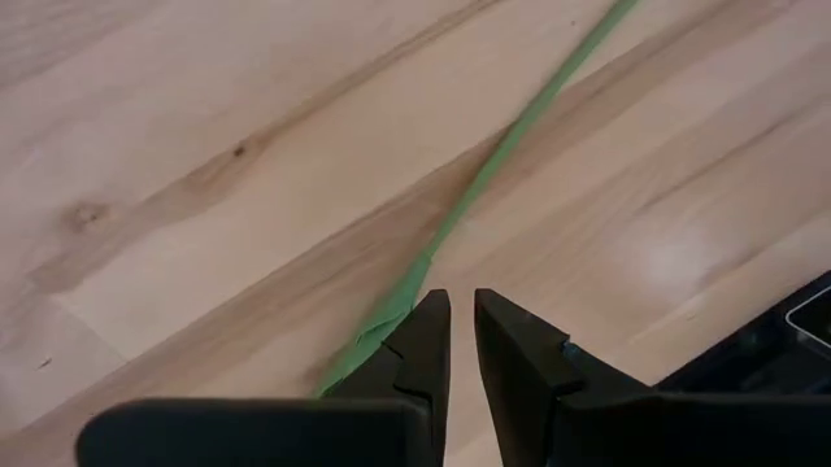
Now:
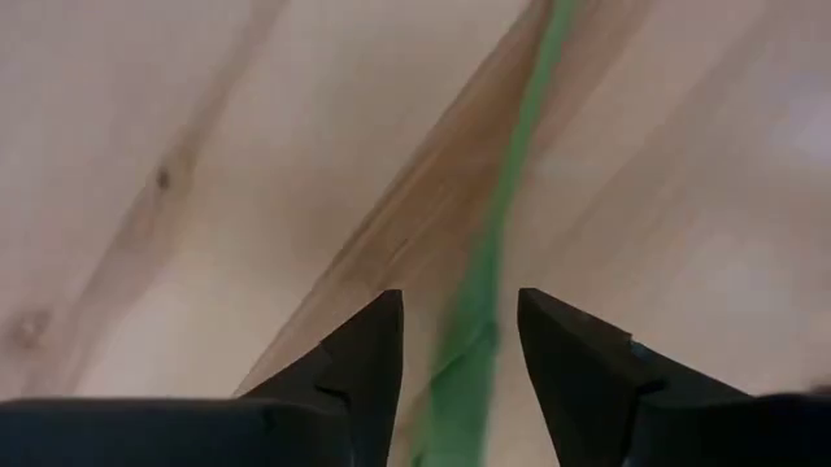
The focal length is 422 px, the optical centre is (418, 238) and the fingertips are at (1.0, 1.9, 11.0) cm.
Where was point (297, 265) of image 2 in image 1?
[299, 233]
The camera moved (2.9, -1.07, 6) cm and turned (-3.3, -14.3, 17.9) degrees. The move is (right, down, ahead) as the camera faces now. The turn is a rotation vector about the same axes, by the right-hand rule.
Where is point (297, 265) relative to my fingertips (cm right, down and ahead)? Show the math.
In image 1: (299, 233)
Lens distortion: small
Corrected for the turn = (299, 233) rotated by (3.3, 14.3, -17.9) degrees = (406, 229)
Shift in x = 406 − 297 = 109 px
Pixels from centre = 406 − 418 = -12 px
Depth = (focal length × move right − pixels from centre × move ahead) ÷ shift = (422 × 2.9 − (-12) × 6) ÷ 109 = (1223.8 − (-72)) ÷ 109 = 1295.8 ÷ 109 = 11.9 cm
Right of the camera = (x − centre x) × depth ÷ focal length = (297 − 418) × 11.9 ÷ 422 = -3.4 cm
Down from the camera = (y − centre y) × depth ÷ focal length = (265 − 238) × 11.9 ÷ 422 = 0.8 cm
From the fingertips = (right, down, depth) − fingertips = (-3.4, 0.8, 11.9) − (1.0, 1.9, 11.0) = (-4.4, -1.1, 0.9) cm
Would the fingertips close on that exact spot? maybe
